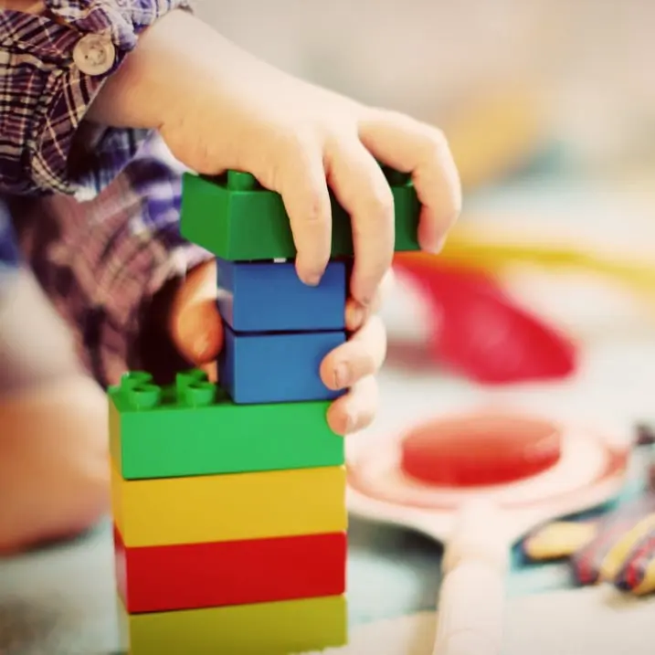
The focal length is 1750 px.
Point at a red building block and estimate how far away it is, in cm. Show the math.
Position in the image: (229, 572)
Edge pixels: (118, 579), (344, 565)
Size in pixels = sqrt((344 - 118)**2 + (579 - 565)**2) = 226 px
Actual size ~ 6.4 cm
Distance from the camera = focal length * actual size / size in pixels = 1750 * 6.4 / 226 = 49.6 cm
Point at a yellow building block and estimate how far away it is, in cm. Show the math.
Position in the image: (228, 506)
Edge pixels: (113, 513), (343, 501)
Size in pixels = sqrt((343 - 113)**2 + (513 - 501)**2) = 230 px
Actual size ~ 6.5 cm
Distance from the camera = focal length * actual size / size in pixels = 1750 * 6.5 / 230 = 49.5 cm
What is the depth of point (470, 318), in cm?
79.4
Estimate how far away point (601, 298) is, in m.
0.813
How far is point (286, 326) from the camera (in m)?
0.489
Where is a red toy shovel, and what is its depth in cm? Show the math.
Position in the image: (486, 327)
Edge pixels: (395, 265), (563, 376)
Size in pixels = sqrt((563 - 395)**2 + (376 - 265)**2) = 201 px
Actual size ~ 9.1 cm
Distance from the camera = focal length * actual size / size in pixels = 1750 * 9.1 / 201 = 79.2 cm
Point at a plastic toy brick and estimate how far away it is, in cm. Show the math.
Position in the image: (268, 222)
Edge pixels: (182, 216), (417, 222)
Size in pixels = sqrt((417 - 182)**2 + (222 - 216)**2) = 235 px
Actual size ~ 6.4 cm
Distance from the camera = focal length * actual size / size in pixels = 1750 * 6.4 / 235 = 47.7 cm
